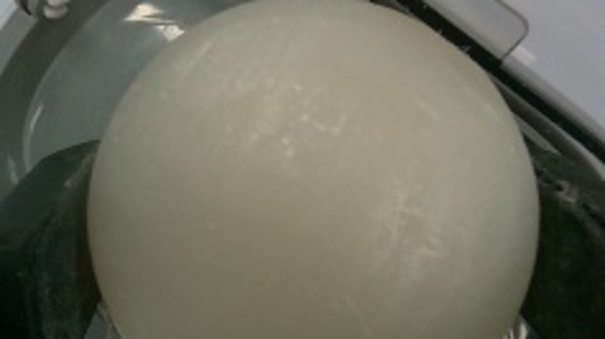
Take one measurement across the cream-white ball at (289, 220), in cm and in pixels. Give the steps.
True span ≈ 6.5 cm
Endpoints: (88, 220), (537, 220)
Span in the image = 537 − 88 = 449 px
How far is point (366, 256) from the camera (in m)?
0.07
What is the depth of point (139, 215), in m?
0.08
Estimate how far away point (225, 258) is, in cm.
7.3
